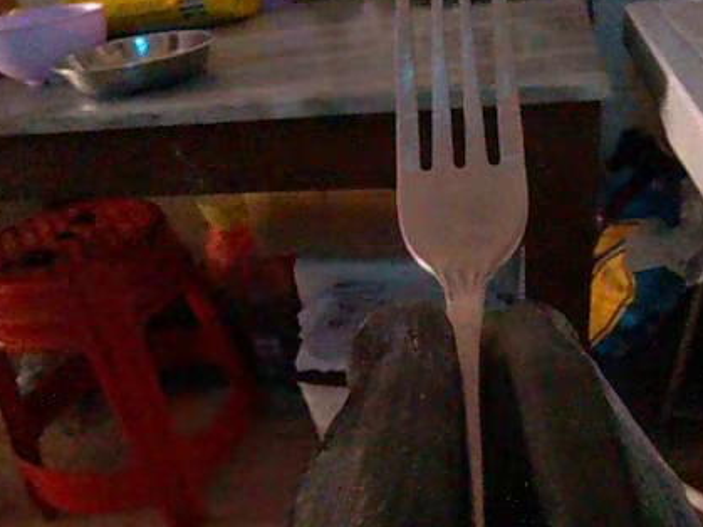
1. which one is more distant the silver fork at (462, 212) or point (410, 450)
The silver fork at (462, 212)
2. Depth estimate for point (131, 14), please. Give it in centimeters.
About 88.4 centimeters
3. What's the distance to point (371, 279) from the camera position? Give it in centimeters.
About 111.4 centimeters
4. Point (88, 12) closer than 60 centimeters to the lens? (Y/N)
N
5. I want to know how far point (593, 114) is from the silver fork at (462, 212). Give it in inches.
About 16.5 inches
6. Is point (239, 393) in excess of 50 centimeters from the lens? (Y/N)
Y
